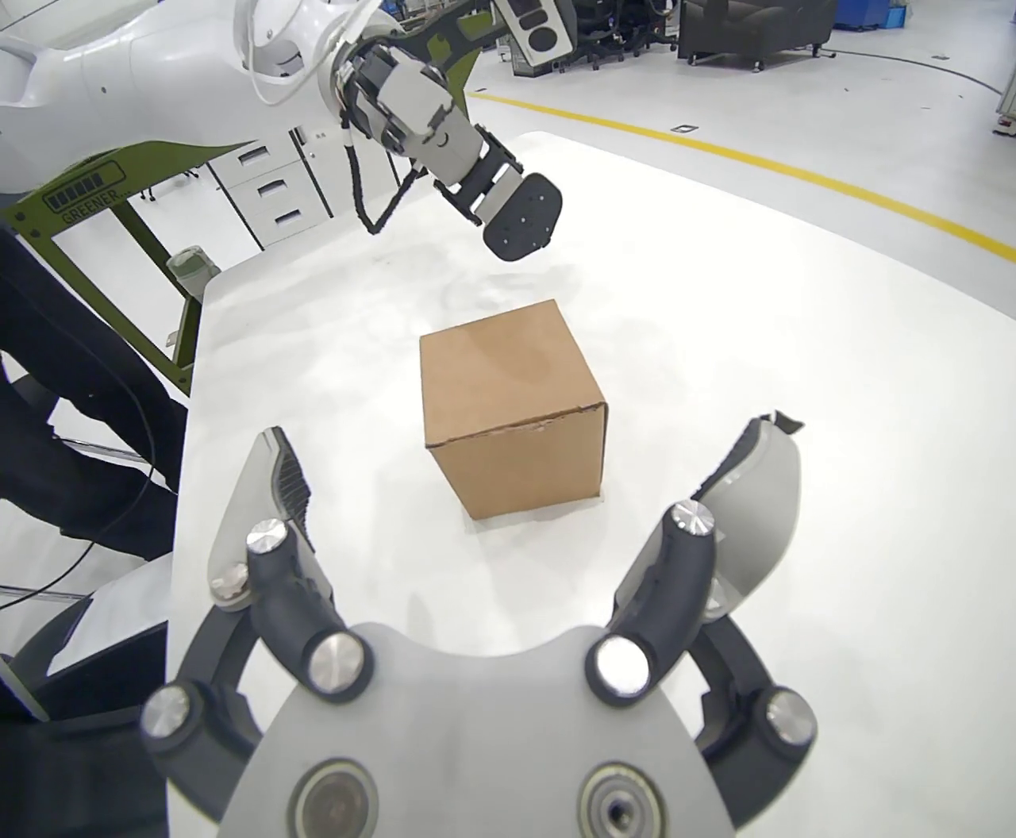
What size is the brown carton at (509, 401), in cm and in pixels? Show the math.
Physical size ≈ 10.8 cm
Opposite edges: (486, 318), (539, 506)
Size in the image = √((539 − 486)² + (506 − 318)²) = 195 px
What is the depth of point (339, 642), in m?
0.06
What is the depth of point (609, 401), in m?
0.26
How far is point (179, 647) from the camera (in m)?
0.22
